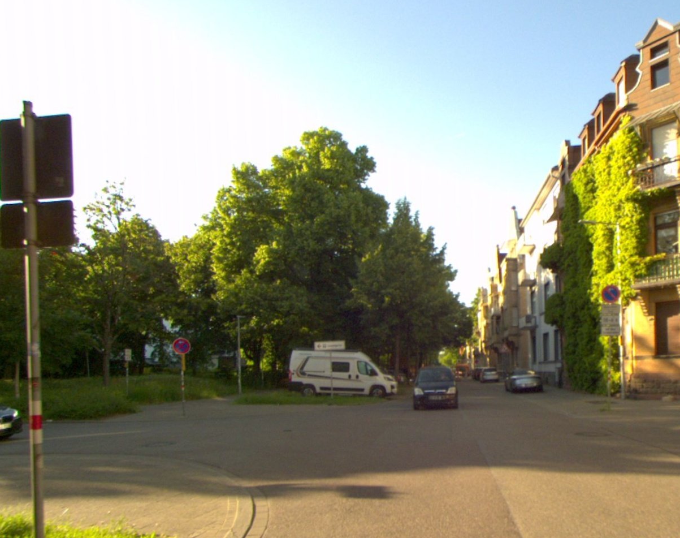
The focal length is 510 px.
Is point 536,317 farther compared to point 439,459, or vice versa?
point 536,317

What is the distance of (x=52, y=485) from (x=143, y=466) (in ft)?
7.12

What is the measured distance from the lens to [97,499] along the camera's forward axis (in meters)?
7.32

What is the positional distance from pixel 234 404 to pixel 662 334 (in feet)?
61.1

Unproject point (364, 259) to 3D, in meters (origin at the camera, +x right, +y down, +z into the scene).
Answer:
(1.82, -0.54, 34.23)

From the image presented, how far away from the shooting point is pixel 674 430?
36.5 ft

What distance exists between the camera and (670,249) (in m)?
19.7

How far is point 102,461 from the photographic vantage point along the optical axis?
11.3m

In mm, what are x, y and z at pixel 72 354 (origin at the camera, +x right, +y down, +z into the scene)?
(-11043, 3815, 24326)

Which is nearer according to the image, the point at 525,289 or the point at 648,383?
the point at 648,383

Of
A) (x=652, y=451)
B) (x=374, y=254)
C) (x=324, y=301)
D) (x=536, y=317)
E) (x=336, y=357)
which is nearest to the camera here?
(x=652, y=451)

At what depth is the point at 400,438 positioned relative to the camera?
37.5 feet

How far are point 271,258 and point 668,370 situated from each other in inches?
885

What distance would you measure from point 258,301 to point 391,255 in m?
8.27

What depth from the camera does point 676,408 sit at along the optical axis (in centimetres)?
1500

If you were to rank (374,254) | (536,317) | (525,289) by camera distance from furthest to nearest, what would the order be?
(525,289), (536,317), (374,254)

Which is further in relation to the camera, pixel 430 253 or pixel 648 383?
pixel 430 253

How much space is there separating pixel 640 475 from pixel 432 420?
874 cm

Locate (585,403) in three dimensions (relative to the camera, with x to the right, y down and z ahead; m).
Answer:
(9.99, 5.29, 19.00)

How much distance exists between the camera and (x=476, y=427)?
12.7 m

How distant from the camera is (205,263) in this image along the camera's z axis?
1528 inches

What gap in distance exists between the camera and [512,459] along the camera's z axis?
8.13 meters

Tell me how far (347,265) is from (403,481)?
3229 centimetres
